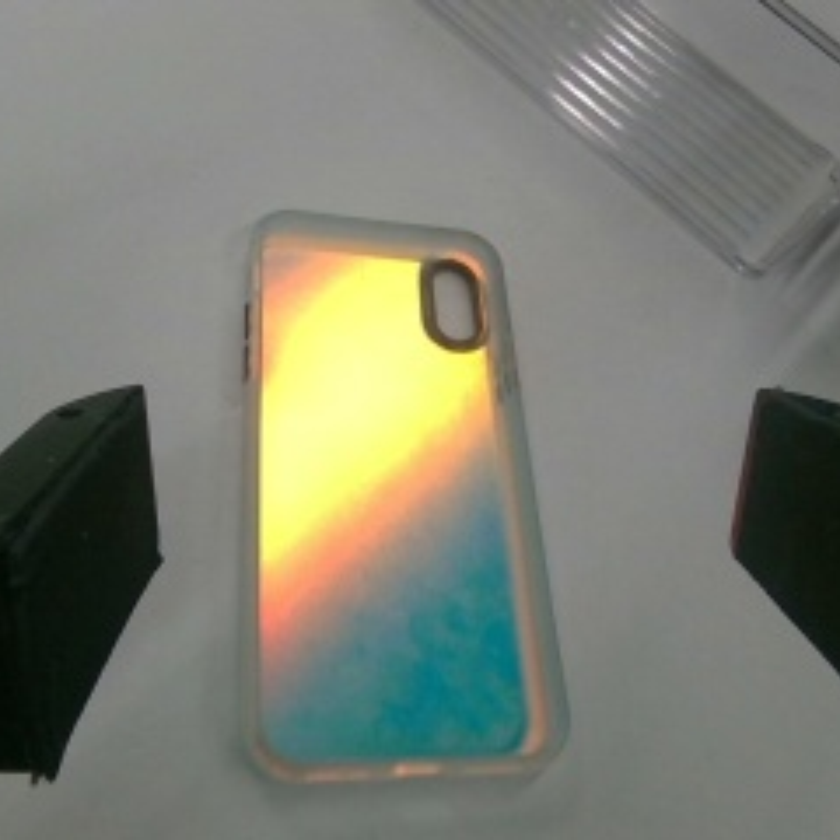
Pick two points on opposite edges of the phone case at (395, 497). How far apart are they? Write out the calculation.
True size: about 7.5 cm
Edges: (250, 497), (533, 497)
Size in the image = 533 - 250 = 283 px
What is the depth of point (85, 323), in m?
0.20
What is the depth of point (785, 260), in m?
0.28
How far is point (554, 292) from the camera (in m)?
0.24
